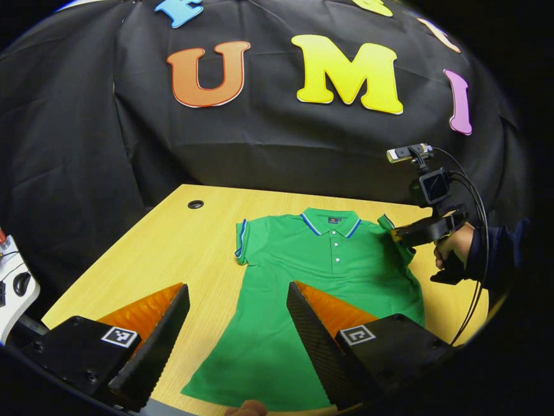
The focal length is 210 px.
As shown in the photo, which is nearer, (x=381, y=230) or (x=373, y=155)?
(x=381, y=230)

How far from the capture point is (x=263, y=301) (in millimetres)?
327

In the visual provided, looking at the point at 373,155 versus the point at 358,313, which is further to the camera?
the point at 373,155

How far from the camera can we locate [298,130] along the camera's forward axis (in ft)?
1.97

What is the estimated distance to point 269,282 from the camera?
1.216ft

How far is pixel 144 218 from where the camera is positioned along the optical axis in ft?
1.73

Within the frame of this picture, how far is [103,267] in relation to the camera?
1.065 ft

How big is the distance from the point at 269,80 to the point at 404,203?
0.69m

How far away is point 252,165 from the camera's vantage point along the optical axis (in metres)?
0.69

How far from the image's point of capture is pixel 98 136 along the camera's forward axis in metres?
0.48

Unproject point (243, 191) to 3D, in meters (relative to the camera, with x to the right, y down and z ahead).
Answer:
(-0.120, -0.067, 0.717)

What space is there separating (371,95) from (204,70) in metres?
0.56

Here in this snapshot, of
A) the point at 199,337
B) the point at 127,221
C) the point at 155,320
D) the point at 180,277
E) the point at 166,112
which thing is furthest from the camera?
the point at 127,221

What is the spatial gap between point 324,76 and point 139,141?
744mm

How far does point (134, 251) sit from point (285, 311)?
0.39m

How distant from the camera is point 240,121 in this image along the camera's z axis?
60.9 cm

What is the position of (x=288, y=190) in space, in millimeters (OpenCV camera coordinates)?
(42, -72, 729)

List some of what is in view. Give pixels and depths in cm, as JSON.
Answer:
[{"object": "wooden table", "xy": [155, 260], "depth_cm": 38.5}]
